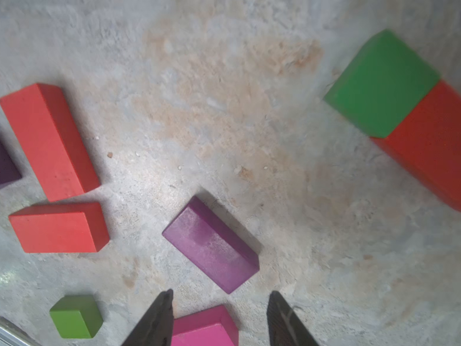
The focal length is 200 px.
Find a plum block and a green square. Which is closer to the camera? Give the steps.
Plum block: at (209, 244), depth ≈ 12.5 cm
Green square: at (384, 83), depth ≈ 8.7 cm
Depths: 8.7 < 12.5
Answer: green square
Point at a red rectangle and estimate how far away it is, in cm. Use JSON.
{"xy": [447, 146], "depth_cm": 9.1}
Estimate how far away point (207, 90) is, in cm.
11.4
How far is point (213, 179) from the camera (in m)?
0.13
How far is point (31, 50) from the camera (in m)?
0.12
